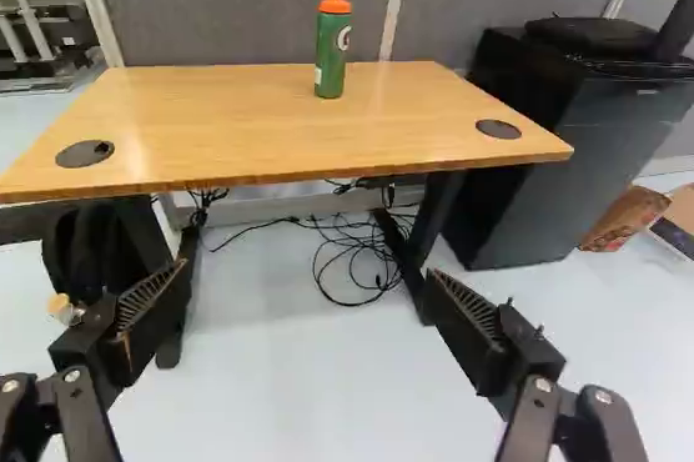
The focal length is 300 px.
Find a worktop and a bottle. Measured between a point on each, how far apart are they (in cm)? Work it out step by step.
Worktop: at (257, 131), depth ≈ 59.1 cm
Bottle: at (333, 55), depth ≈ 66.9 cm
Difference in the image plane ≈ 24.9 cm
Depth difference = 66.9 − 59.1 = 7.8 cm
Total distance = √(difference in the image plane² + depth difference²) = √(24.9² + 7.8²) = 26.1 cm
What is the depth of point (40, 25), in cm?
213.1
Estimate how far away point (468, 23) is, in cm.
97.7
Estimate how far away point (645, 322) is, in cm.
100.3
